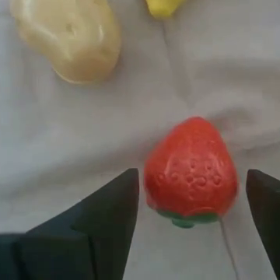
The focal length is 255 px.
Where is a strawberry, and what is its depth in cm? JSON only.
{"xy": [191, 173], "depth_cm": 10.6}
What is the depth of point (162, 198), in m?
0.110
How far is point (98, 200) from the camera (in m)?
0.073
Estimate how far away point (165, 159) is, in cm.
11.2
